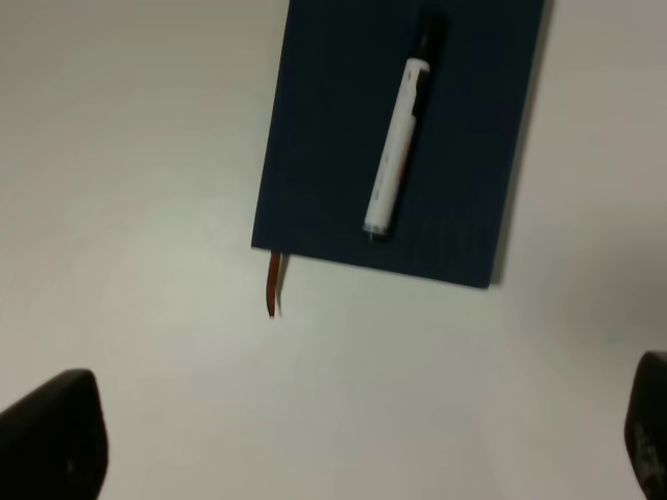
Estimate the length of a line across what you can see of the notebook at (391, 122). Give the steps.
True span ≈ 14.9 cm
Opposite edges: (274, 102), (515, 145)
Span in pixels = sqrt((515 - 274)^2 + (145 - 102)^2) = 245 px
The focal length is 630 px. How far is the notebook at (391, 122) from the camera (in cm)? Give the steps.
Distance from the camera = focal length * true span / span in pixels = 630 * 14.9 / 245 = 38.3 cm
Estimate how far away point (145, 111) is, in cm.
42.1
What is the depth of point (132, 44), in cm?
42.0
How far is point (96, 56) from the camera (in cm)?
42.4
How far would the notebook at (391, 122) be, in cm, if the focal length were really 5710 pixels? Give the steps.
Distance from the camera = focal length * true span / span in pixels = 5710 * 14.9 / 245 = 347.3 cm
